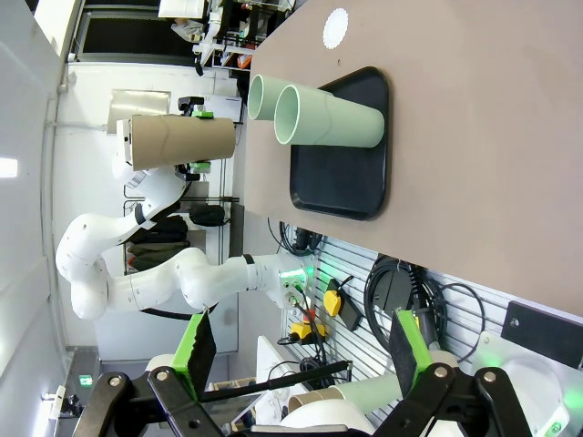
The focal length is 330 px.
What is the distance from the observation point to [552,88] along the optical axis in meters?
0.242

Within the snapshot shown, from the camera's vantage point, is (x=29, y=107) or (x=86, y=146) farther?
(x=86, y=146)

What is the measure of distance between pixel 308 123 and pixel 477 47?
0.251 meters

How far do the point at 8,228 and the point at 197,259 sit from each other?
8.577ft

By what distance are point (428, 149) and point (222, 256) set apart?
165.50 inches

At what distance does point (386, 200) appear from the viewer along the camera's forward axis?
500 mm

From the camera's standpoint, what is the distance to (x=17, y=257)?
2.355m

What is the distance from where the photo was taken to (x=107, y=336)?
3.590m

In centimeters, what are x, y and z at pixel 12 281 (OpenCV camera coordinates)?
(-258.7, 51.1, 219.6)

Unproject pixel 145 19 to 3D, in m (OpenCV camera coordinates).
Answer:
(-2.070, -2.910, 3.632)

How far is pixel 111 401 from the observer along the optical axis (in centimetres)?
8.3

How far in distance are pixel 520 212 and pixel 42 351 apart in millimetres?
4226

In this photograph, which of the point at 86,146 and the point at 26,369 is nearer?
the point at 26,369

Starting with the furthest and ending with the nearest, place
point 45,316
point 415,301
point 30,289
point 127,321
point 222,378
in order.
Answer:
point 222,378
point 127,321
point 45,316
point 30,289
point 415,301

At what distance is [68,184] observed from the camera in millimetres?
3372

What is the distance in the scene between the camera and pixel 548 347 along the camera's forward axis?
13.43 inches

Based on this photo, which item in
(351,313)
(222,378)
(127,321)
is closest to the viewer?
(351,313)

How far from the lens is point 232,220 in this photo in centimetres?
436.6

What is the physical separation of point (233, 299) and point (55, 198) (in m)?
2.713

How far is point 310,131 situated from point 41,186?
12.758 feet

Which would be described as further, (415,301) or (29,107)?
(29,107)

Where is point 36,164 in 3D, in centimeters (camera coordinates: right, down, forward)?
(-282.1, -68.6, 278.9)

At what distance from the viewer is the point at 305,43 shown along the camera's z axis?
72.5 cm
